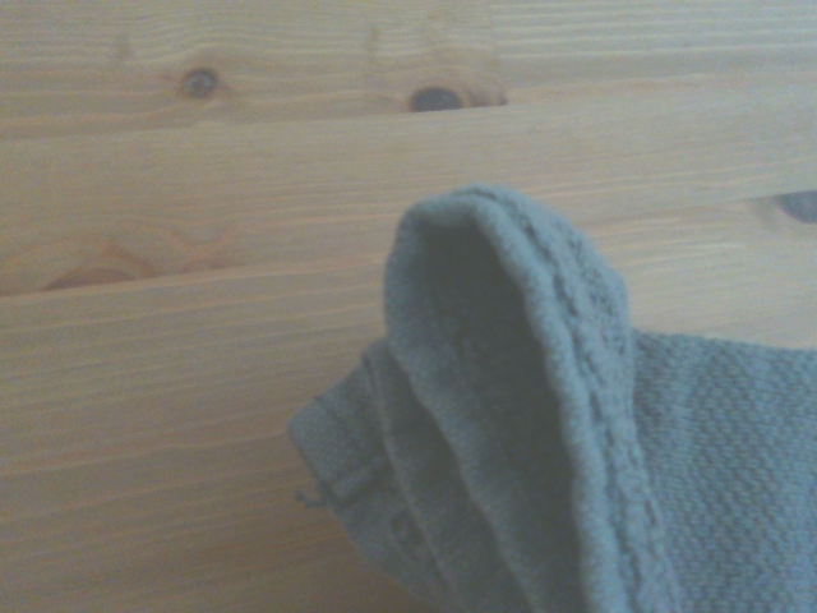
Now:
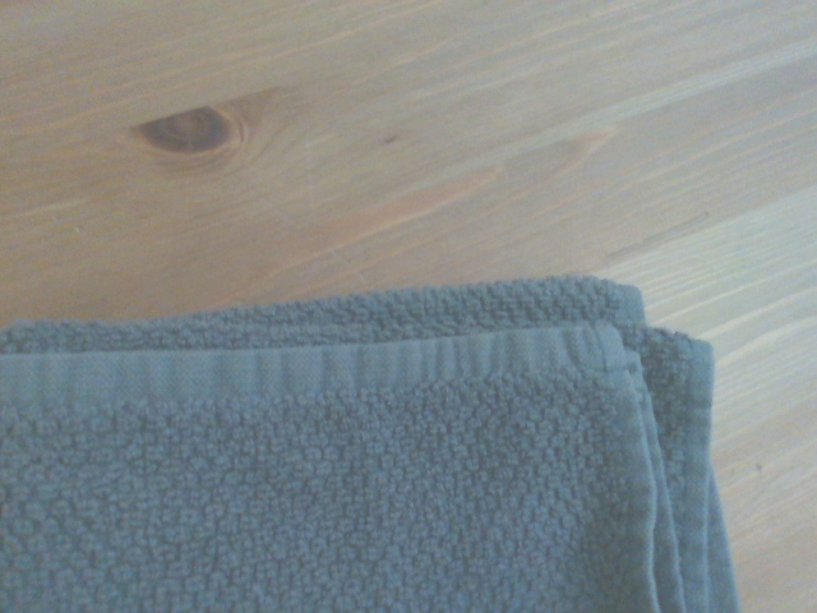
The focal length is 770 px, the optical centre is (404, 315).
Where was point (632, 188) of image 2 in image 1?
out of view
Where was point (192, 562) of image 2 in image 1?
out of view
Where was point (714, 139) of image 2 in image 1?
out of view
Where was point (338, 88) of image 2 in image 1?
out of view
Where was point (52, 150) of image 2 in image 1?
[726, 201]
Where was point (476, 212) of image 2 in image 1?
out of view
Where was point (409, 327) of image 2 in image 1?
out of view
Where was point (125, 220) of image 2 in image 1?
[770, 263]
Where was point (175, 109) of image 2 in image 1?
[801, 188]
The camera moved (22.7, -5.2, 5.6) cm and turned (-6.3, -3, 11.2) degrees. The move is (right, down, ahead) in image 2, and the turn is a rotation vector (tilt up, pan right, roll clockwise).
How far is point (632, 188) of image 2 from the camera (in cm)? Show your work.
In image 1: out of view, so can't triangulate
Depth ≈ 26.7 cm
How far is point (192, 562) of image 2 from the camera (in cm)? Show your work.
In image 1: out of view, so can't triangulate
Depth ≈ 20.0 cm
